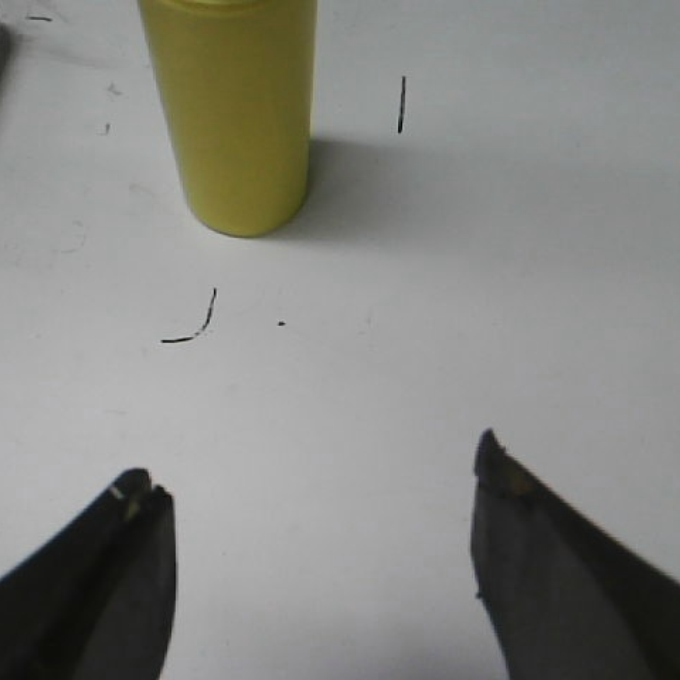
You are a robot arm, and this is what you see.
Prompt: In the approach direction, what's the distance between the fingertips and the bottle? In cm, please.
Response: 17

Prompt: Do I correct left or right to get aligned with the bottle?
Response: left

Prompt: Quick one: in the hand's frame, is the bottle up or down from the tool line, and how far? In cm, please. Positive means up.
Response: 5

